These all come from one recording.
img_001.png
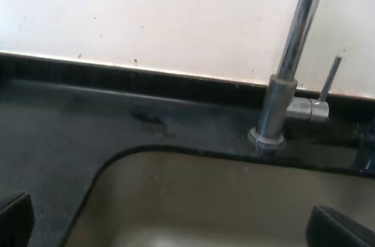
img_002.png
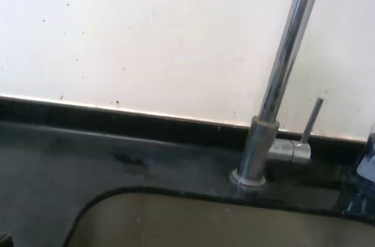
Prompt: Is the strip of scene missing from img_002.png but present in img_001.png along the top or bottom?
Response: bottom

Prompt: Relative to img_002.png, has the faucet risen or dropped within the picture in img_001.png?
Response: risen

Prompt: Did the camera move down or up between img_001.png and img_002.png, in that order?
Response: up

